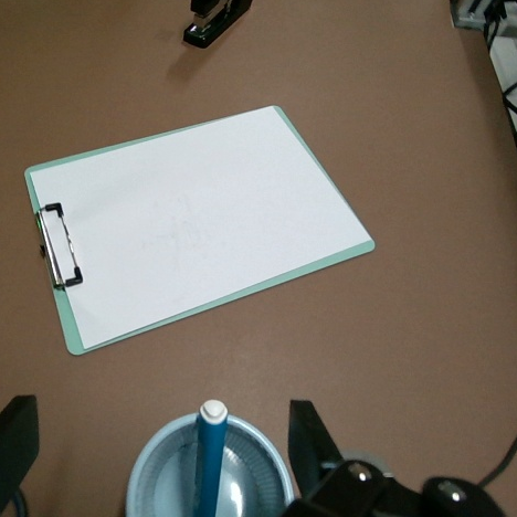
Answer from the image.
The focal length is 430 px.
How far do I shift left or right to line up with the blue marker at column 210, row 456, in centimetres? right by 1.9 centimetres
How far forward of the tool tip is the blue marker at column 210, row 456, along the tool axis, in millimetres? 68 millimetres
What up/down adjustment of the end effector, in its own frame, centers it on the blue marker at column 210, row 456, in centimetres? down by 6.2 centimetres
